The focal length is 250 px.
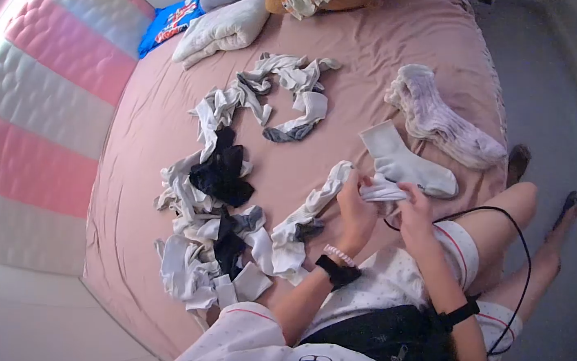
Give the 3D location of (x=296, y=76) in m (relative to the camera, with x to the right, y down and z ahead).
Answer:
(0.015, -0.274, 0.620)

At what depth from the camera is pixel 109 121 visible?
1.155m

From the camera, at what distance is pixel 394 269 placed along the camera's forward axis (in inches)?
14.72

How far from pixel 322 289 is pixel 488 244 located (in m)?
0.304

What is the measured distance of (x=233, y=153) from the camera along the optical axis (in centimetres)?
68.3

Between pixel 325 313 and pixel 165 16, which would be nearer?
pixel 325 313

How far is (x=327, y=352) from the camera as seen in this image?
210mm

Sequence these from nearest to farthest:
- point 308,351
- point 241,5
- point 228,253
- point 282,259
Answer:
point 308,351 < point 282,259 < point 228,253 < point 241,5

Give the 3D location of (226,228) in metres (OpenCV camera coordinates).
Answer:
(-0.154, 0.116, 0.595)

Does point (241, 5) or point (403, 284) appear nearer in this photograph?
point (403, 284)

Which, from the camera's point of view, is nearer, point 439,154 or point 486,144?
point 486,144

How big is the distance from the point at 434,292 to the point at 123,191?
1131mm

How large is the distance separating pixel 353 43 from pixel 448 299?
0.655 metres

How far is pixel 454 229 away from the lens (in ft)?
1.165

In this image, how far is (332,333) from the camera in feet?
1.148

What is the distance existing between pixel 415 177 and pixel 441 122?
0.419ft

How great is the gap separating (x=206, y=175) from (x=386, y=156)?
46.0cm

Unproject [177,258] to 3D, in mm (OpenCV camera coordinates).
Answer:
(-306, 206, 608)

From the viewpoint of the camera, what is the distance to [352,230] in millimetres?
399

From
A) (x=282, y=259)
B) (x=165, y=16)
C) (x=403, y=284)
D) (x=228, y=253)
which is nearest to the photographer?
(x=403, y=284)

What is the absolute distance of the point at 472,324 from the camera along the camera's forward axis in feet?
0.815

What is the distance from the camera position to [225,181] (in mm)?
658

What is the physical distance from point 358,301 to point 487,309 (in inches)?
10.14
